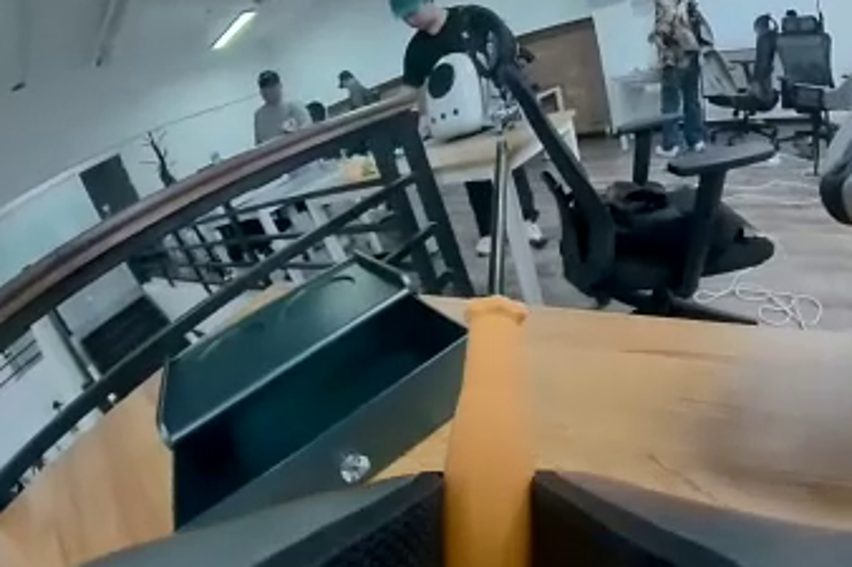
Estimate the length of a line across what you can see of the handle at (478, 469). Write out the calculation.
Actual size ≈ 2.5 cm
Opposite edges: (444, 469), (535, 470)
Size in pixels = √((535 - 444)² + (470 - 469)²) = 91 px
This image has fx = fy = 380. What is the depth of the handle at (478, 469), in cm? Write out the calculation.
Depth = focal length × actual size / size in pixels = 380 × 2.5 / 91 = 10.4 cm
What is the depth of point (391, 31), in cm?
416.8
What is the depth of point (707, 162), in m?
0.727
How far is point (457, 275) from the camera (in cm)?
132.0
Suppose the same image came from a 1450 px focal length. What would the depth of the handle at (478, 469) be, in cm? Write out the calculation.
Depth = focal length × actual size / size in pixels = 1450 × 2.5 / 91 = 39.8 cm
